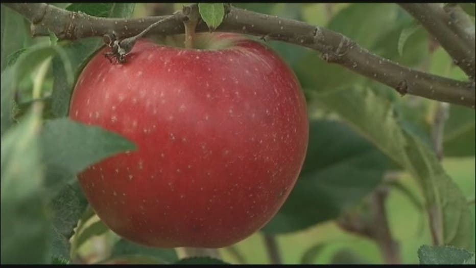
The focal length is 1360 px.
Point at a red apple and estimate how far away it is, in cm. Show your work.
Pixel: (194, 141)
Opposite edges: (79, 176), (306, 123)
Size in the image = sqrt((306 - 79)^2 + (176 - 123)^2) = 233 px
Physical size: about 7.8 cm
Distance from the camera = focal length * physical size / size in the image = 1360 * 7.8 / 233 = 45.5 cm
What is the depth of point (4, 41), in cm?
54.2
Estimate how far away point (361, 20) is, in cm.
64.0
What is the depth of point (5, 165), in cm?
37.1
